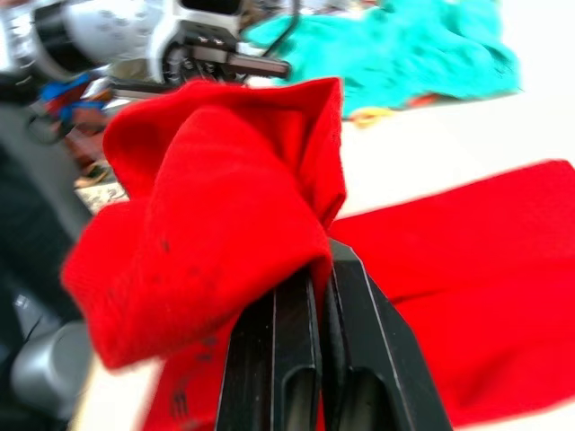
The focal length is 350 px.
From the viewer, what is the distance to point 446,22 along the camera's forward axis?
1.386 ft

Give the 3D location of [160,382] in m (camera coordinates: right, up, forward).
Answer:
(-0.068, -0.090, 0.188)

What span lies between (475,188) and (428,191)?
0.04 meters

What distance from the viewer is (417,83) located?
1.245ft

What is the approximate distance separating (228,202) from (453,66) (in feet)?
1.30

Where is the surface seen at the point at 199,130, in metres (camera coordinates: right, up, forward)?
(-0.023, 0.022, 0.094)

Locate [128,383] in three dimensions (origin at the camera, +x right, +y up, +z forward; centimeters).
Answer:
(-9.4, -10.1, 20.7)

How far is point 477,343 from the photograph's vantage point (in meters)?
0.18

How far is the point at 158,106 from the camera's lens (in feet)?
0.36

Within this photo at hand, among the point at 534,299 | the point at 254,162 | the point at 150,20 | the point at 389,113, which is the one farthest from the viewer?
the point at 389,113

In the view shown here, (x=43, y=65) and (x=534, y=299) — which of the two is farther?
(x=43, y=65)

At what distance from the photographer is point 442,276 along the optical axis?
0.685 feet

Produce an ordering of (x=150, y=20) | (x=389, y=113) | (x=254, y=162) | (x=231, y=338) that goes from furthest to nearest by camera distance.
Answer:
(x=389, y=113) → (x=150, y=20) → (x=254, y=162) → (x=231, y=338)

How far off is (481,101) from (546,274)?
0.742 ft

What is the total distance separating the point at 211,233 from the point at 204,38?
0.738ft

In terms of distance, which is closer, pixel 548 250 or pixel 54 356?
pixel 548 250

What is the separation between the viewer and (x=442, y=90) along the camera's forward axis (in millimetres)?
366

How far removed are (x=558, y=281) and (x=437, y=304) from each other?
0.224 feet

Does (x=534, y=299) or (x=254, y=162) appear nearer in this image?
(x=254, y=162)

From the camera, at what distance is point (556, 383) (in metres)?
0.16

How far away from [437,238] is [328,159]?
15.7 centimetres

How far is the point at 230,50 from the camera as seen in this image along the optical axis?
0.808ft

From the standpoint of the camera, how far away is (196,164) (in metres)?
0.08
